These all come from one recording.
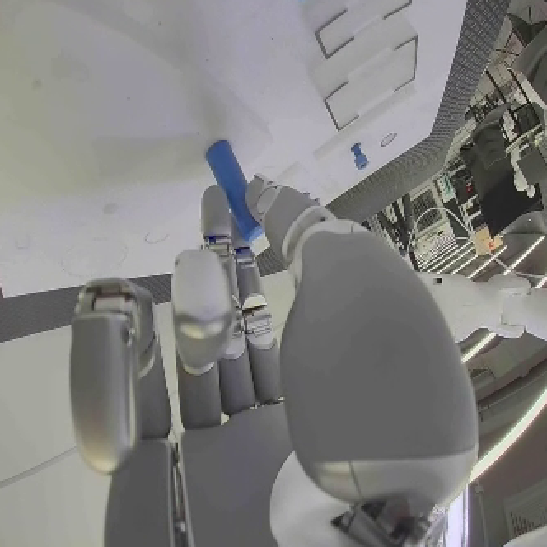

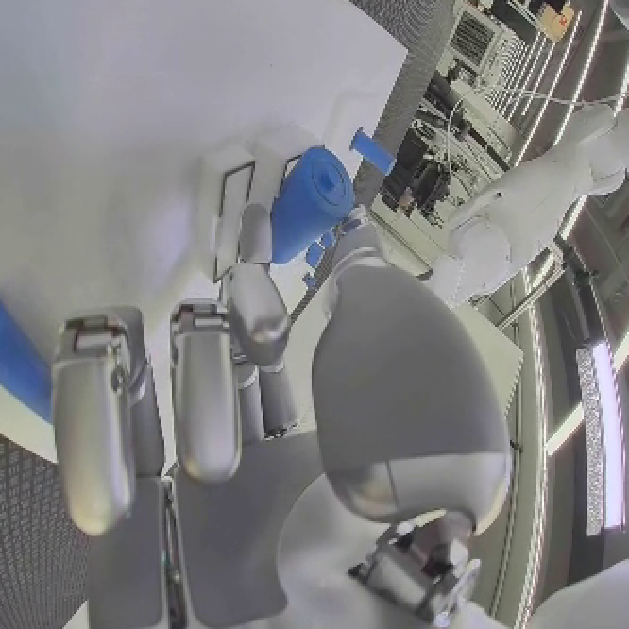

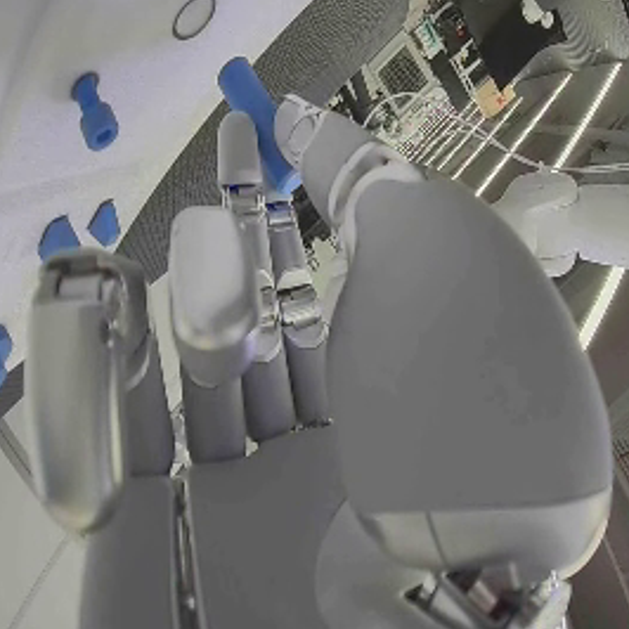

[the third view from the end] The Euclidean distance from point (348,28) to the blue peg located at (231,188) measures 9.6 centimeters.
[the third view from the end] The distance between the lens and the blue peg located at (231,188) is 12.2 centimeters.
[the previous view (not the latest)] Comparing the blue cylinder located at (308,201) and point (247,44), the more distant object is the blue cylinder located at (308,201).
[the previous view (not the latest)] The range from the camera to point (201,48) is 5.7 centimeters.
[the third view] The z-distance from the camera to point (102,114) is 8.7 centimeters.
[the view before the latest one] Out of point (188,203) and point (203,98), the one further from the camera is point (188,203).
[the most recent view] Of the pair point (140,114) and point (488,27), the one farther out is point (488,27).
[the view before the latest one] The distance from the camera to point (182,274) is 11.6 centimeters.
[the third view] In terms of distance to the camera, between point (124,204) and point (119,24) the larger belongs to point (124,204).
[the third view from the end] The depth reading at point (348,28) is 8.3 centimeters.
